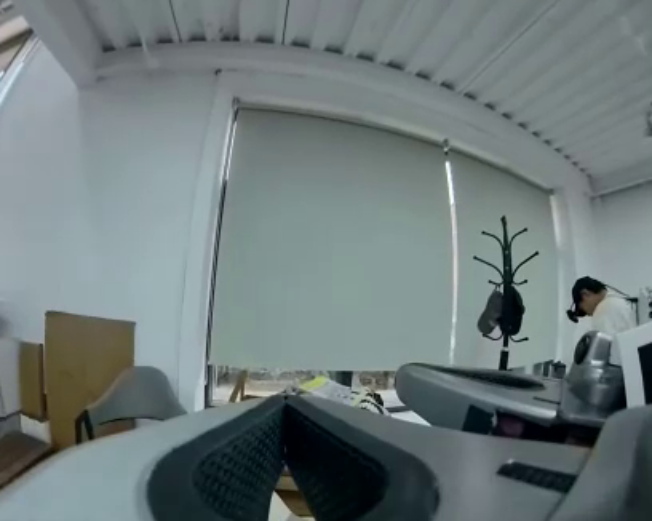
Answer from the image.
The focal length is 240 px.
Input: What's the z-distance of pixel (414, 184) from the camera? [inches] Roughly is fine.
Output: 73
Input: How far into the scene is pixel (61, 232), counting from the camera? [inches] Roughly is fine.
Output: 37
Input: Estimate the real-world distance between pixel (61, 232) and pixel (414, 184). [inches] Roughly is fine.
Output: 98
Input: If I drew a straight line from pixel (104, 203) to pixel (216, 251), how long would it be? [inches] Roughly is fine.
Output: 30
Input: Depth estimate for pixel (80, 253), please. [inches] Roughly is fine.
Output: 38
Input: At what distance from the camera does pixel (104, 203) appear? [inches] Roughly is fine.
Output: 41
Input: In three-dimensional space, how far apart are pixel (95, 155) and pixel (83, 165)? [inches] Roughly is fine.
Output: 4
